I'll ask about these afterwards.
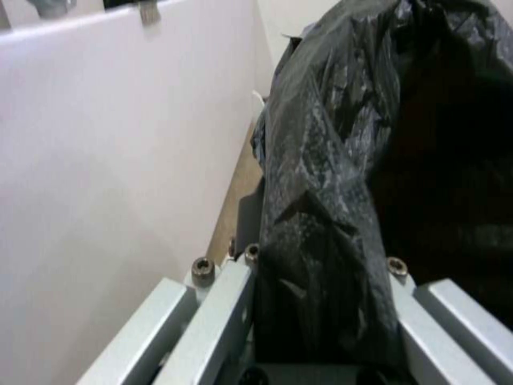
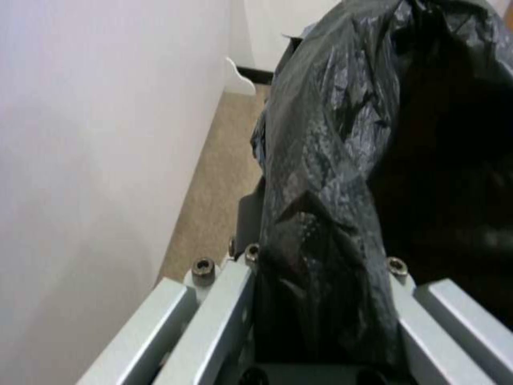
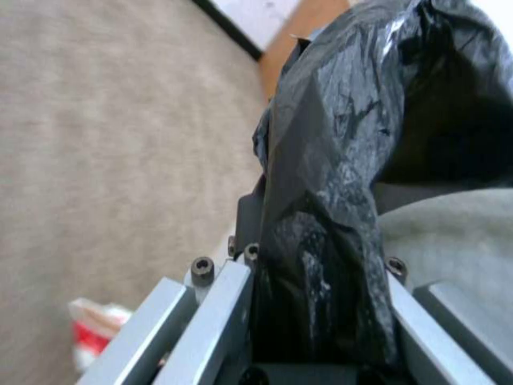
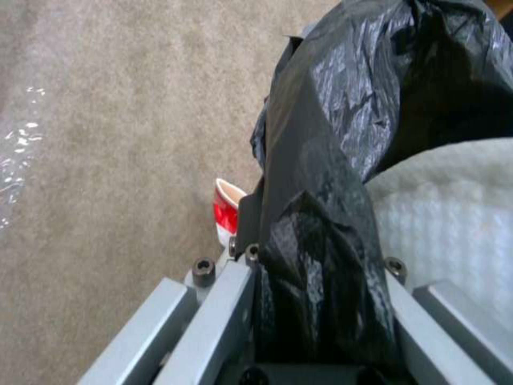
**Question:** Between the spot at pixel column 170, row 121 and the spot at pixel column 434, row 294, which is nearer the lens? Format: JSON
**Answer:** {"value": "spot at pixel column 434, row 294"}

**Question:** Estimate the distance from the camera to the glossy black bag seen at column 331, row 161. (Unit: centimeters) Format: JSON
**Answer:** {"value_cm": 9.4}

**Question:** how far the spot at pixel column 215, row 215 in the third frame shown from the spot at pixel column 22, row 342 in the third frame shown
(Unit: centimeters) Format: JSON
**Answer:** {"value_cm": 40.7}

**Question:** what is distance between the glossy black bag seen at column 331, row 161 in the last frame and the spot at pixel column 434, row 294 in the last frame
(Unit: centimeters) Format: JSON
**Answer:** {"value_cm": 4.6}

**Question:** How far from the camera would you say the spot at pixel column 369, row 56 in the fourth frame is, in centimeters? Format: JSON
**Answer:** {"value_cm": 12.0}

